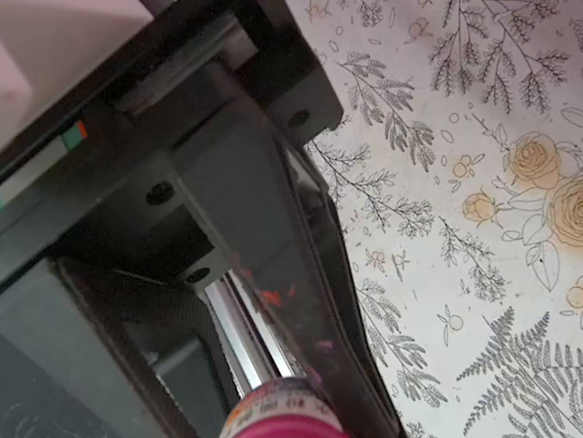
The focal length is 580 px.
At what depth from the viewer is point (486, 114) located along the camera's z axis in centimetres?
34.0

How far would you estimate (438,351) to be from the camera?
336mm

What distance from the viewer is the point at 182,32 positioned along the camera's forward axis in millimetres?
112

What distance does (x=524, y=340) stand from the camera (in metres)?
0.311

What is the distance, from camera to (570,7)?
32.3 centimetres

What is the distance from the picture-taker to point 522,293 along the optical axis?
1.033ft

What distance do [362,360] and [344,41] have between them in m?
0.319

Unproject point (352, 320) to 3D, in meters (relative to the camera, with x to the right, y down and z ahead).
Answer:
(0.012, 0.019, 0.113)

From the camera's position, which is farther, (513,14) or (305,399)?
(513,14)

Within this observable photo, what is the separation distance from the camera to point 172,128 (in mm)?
109

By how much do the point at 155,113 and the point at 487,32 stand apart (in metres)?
0.288

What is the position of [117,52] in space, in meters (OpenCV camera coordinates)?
(-0.033, -0.029, 0.111)

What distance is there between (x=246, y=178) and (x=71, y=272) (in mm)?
42

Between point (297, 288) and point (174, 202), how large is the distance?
0.034 m

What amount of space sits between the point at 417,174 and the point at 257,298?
0.264 metres

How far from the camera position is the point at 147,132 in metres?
0.110

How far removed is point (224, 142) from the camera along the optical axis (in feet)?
0.360

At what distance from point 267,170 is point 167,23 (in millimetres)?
32

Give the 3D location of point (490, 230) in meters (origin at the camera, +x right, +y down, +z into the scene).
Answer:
(0.112, 0.007, 0.329)
